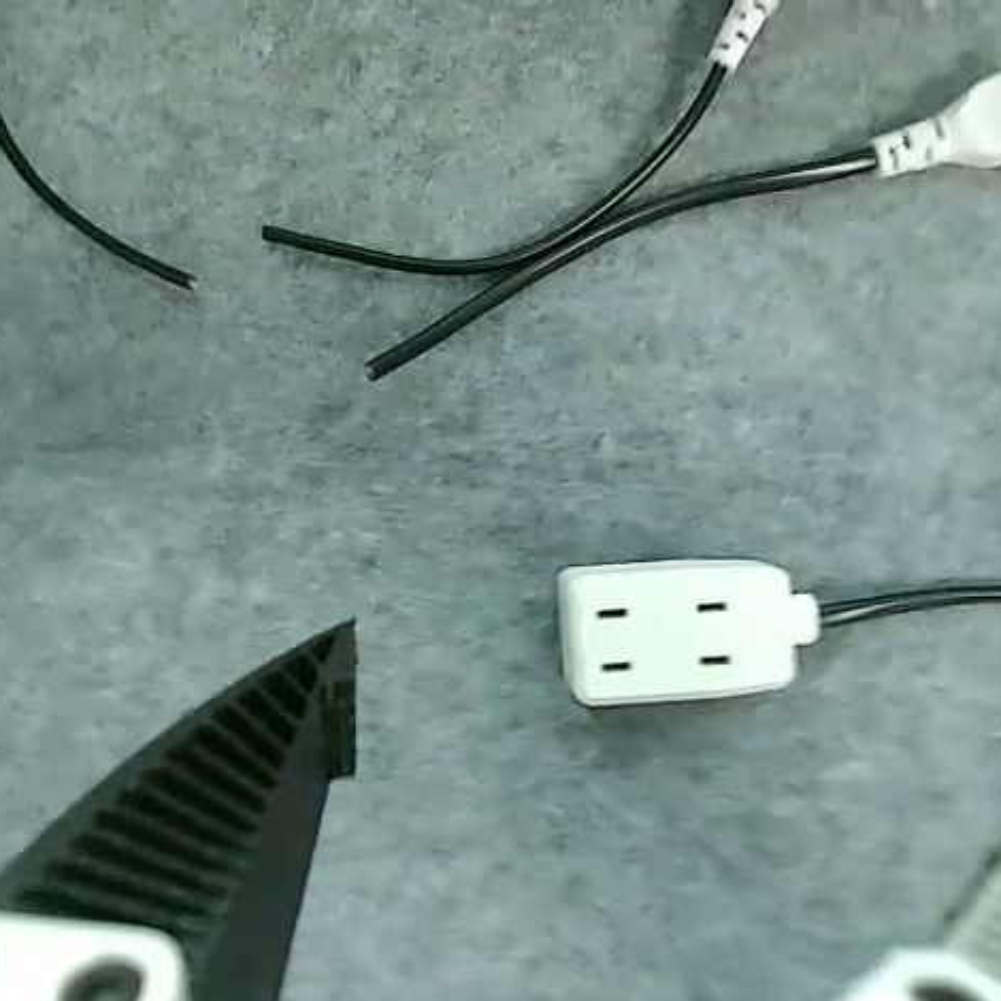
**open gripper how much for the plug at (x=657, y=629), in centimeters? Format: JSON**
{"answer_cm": 3.0}

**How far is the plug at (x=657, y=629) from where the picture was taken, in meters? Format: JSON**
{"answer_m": 0.210}

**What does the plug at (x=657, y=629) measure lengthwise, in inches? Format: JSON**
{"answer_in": 2.3}

